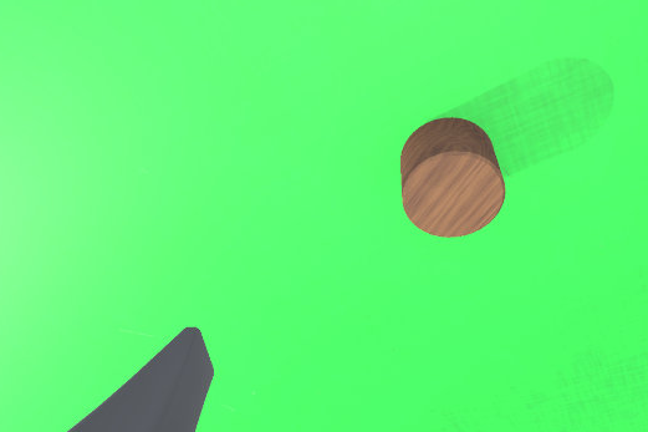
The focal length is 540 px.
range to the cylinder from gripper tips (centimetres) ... 9.6
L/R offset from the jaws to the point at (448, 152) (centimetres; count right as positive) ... 1.0
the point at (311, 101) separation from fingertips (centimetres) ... 13.0
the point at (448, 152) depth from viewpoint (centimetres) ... 19.7
